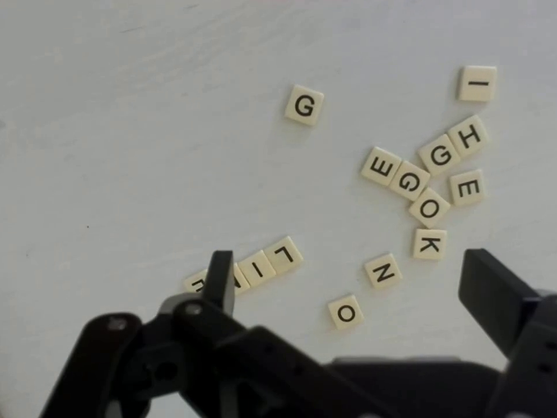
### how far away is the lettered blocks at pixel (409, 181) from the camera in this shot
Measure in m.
0.249

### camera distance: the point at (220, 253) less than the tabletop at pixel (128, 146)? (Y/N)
Y.

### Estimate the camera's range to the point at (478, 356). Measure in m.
0.279

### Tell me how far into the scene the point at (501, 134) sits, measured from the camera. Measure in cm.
24.6

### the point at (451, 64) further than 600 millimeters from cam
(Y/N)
N.

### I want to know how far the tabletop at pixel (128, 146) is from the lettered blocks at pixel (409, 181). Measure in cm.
16.7

